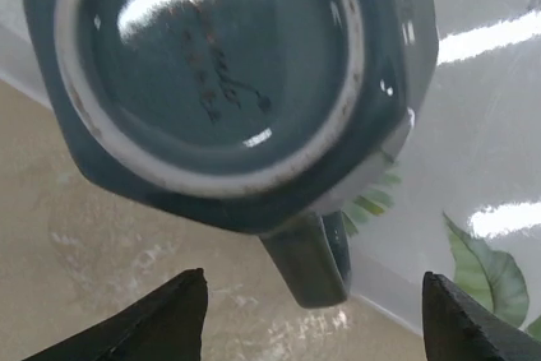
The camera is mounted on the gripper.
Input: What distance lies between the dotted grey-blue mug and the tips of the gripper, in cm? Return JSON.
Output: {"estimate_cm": 8.5}
